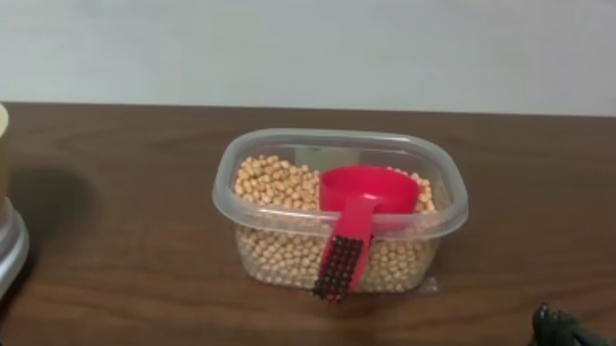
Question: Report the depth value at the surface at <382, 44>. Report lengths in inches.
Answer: 23.2 in

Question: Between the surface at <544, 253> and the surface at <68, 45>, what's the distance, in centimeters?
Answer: 52.1 cm

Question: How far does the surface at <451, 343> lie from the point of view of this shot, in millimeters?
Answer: 319 mm

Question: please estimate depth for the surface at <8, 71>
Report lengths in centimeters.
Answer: 58.4 cm

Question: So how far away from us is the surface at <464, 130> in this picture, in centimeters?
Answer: 58.7 cm

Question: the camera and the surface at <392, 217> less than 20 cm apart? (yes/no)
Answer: No

